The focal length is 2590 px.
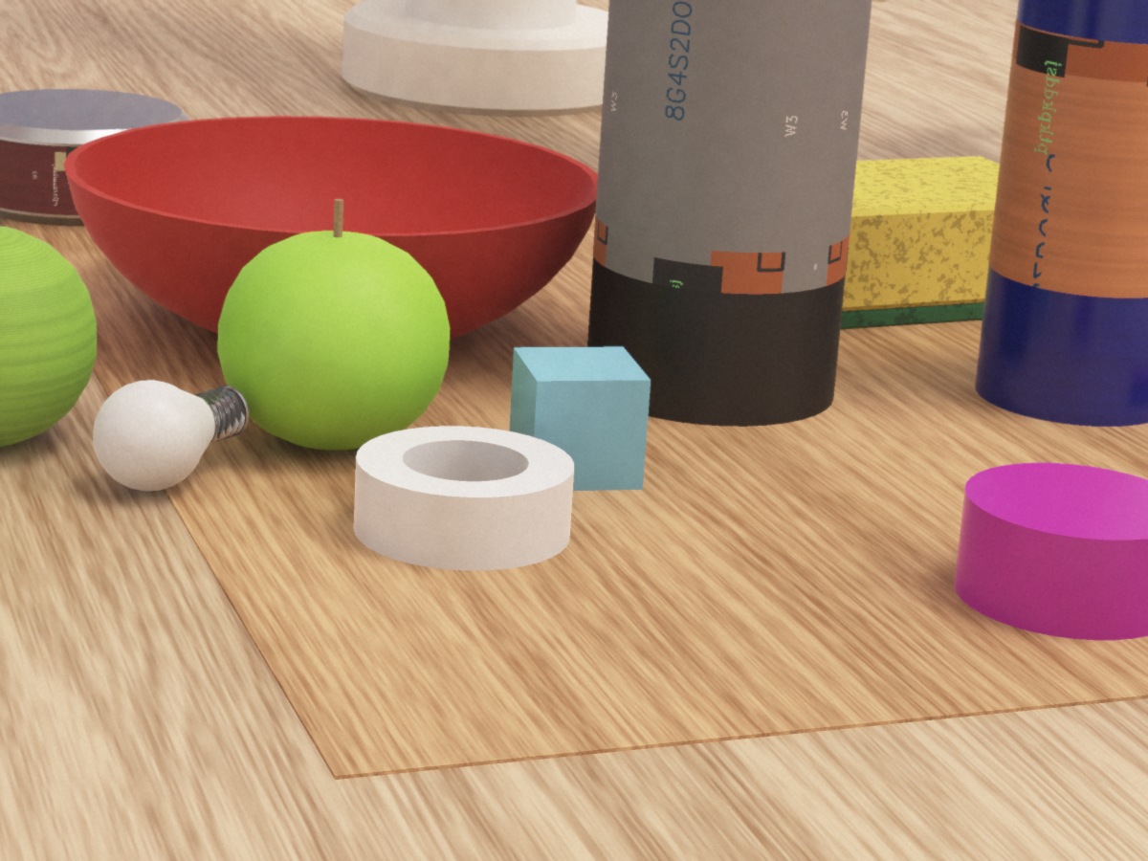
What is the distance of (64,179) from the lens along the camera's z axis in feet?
3.02

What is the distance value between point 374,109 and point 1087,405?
0.49 meters

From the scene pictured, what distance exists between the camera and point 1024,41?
29.95 inches

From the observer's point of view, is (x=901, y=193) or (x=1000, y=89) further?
(x=1000, y=89)

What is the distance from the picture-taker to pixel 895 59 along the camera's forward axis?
1.38 m

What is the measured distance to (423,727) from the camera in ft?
1.78

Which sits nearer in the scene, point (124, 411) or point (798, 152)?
point (124, 411)

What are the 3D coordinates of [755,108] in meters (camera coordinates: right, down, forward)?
(0.051, -0.090, 0.724)

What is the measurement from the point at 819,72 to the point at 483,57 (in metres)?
0.45

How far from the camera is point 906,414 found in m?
0.78

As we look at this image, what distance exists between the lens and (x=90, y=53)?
1262 mm

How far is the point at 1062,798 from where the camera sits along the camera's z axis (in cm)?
53.2

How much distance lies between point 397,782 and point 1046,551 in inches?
6.93

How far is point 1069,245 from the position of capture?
2.494 feet

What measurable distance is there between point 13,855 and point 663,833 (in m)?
0.12

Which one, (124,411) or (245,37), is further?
(245,37)

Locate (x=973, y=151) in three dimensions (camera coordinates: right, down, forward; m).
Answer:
(0.179, -0.125, 1.162)
